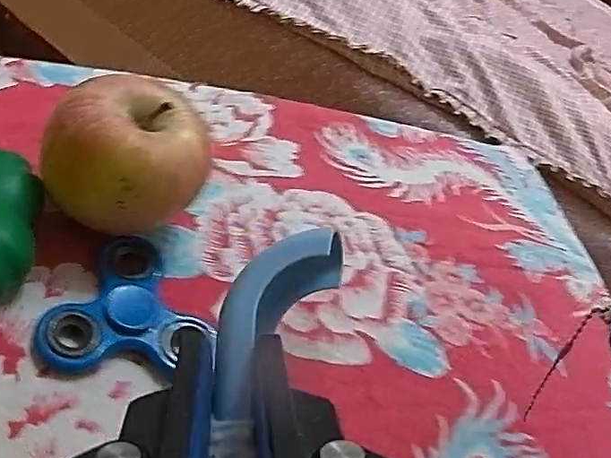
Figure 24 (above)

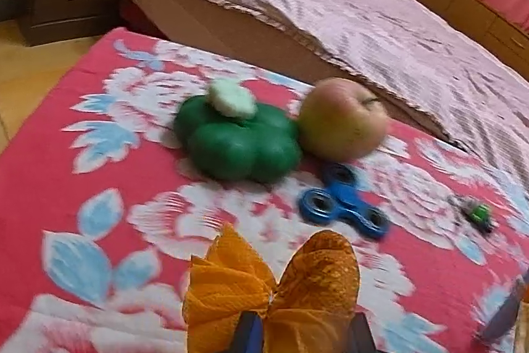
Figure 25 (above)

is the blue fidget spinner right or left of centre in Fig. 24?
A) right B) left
B) left
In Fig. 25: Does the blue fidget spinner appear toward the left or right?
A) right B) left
A) right
